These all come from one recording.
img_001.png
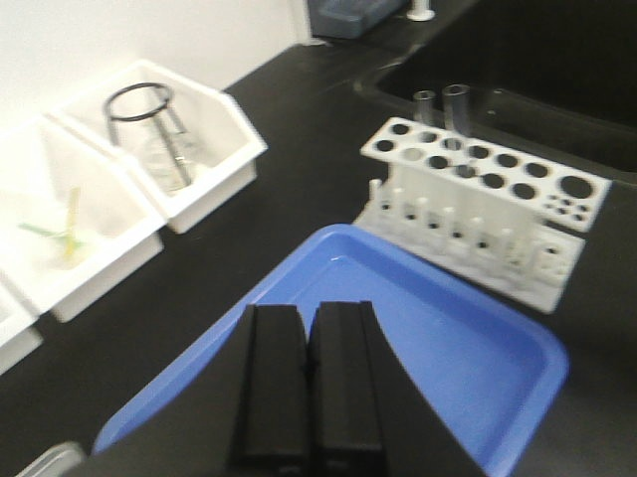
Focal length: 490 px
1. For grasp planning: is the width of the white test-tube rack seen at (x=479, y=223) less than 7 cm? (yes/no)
no
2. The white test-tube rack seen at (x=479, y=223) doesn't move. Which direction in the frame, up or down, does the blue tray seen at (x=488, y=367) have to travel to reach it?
up
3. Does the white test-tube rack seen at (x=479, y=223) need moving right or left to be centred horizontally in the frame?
left
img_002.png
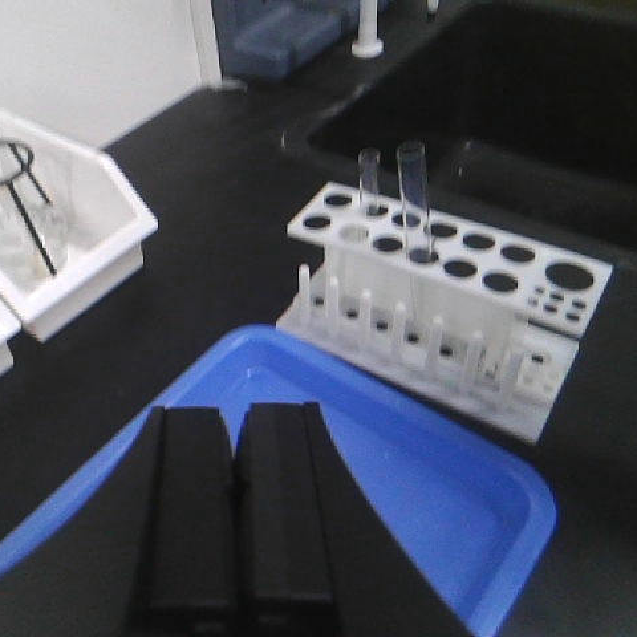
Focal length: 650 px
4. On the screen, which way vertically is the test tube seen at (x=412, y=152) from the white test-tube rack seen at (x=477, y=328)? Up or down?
up
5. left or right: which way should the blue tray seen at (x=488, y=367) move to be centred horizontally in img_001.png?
left
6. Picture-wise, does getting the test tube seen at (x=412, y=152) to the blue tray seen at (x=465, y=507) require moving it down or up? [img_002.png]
down
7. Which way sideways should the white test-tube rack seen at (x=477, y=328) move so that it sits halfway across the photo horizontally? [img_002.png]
left
